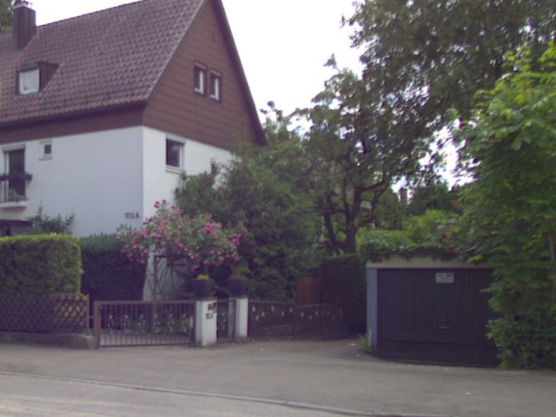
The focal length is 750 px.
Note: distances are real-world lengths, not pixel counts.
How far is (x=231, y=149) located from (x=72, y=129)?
16.0 feet

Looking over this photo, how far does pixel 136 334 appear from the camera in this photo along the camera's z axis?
18954 mm

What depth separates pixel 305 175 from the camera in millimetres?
27281

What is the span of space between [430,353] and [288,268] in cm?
641

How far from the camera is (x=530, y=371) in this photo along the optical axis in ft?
38.9

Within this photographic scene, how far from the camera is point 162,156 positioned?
74.9ft

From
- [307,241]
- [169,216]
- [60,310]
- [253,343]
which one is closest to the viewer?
[60,310]

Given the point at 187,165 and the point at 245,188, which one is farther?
the point at 187,165

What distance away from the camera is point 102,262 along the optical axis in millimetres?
19468

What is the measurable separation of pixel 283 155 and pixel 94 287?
10.5 metres

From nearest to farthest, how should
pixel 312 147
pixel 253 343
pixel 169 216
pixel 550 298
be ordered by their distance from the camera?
pixel 550 298
pixel 253 343
pixel 169 216
pixel 312 147

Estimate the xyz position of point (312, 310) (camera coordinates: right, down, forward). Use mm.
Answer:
(1164, 3549, 27666)

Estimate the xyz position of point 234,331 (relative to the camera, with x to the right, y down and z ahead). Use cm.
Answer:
(-104, 288, 1839)

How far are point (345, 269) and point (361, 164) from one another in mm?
6868

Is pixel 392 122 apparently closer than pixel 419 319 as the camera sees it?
No

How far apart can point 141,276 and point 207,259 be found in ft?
8.71

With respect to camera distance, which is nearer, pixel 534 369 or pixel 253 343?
pixel 534 369

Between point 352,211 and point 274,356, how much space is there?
57.0 ft

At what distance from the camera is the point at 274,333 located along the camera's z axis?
20.5 meters

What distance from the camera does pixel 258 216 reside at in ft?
73.4

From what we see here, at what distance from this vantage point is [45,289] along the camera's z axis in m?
15.2

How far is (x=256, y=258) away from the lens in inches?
834

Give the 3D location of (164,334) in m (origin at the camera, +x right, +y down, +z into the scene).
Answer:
(-2.90, 3.17, 19.24)
